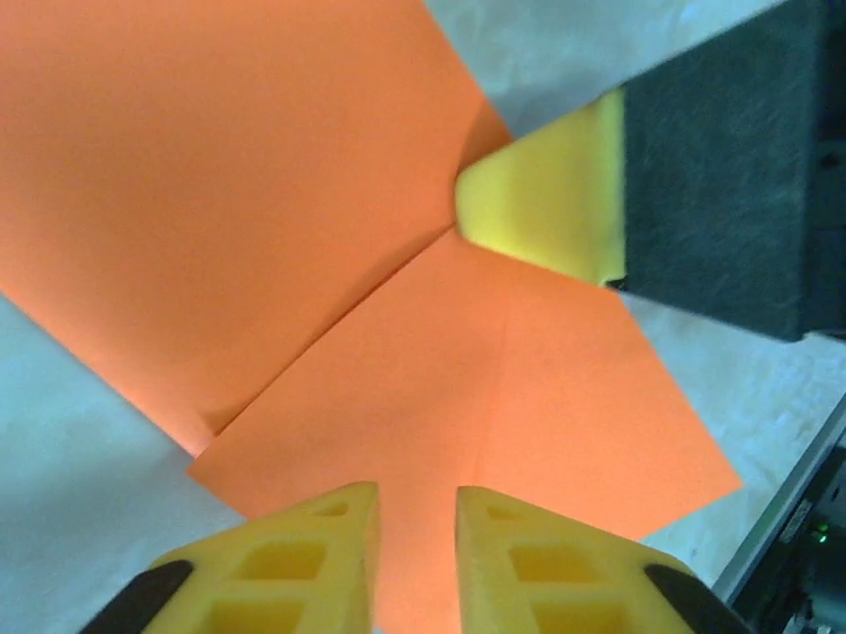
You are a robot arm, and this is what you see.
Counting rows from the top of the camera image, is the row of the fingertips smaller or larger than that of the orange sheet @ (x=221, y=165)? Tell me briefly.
The row number is larger for the fingertips.
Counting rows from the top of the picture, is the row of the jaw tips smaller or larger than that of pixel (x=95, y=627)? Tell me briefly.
The row number is smaller for the jaw tips.
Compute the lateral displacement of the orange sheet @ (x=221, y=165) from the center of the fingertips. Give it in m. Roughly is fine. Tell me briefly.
To line the gripper up with the orange sheet @ (x=221, y=165), it needs to move 0.04m left.
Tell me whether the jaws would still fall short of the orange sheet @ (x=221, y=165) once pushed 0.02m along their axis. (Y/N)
Y
